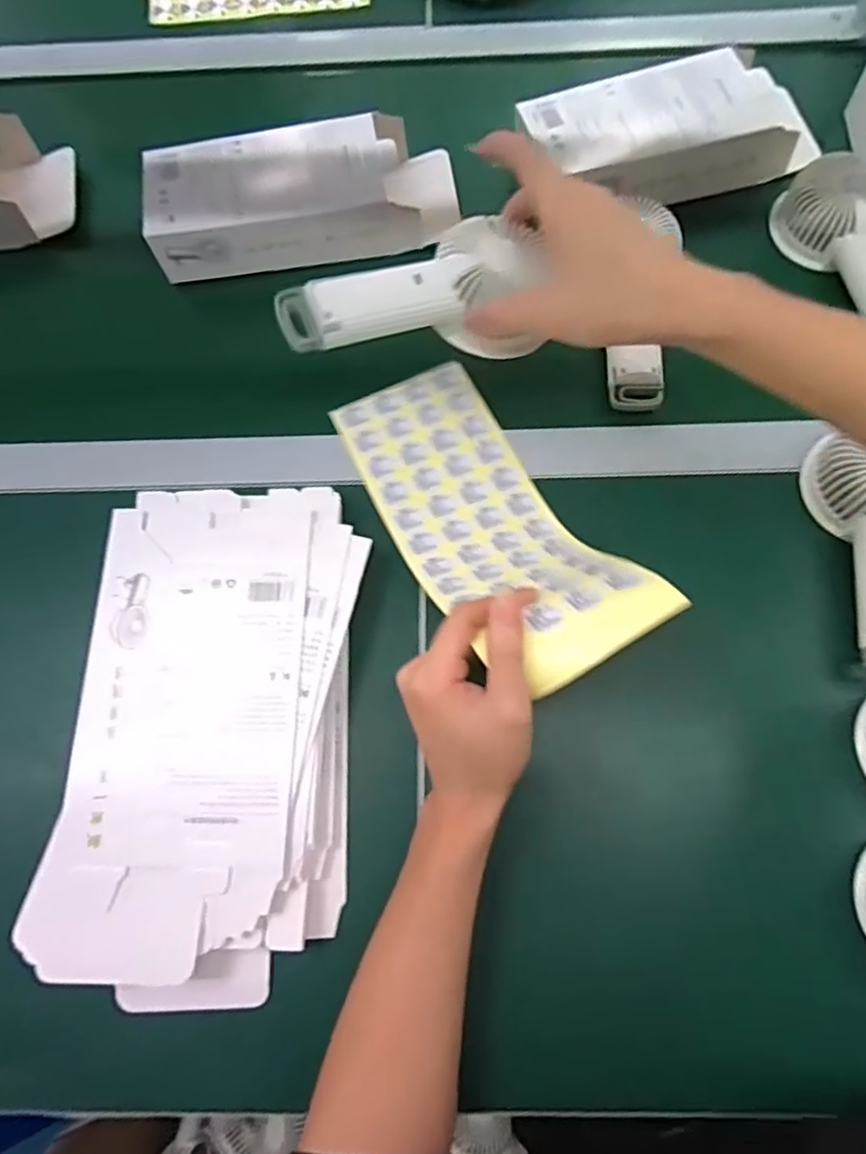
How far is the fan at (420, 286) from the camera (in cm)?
39.1
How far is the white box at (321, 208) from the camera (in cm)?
52.1
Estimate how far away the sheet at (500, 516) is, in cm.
43.2
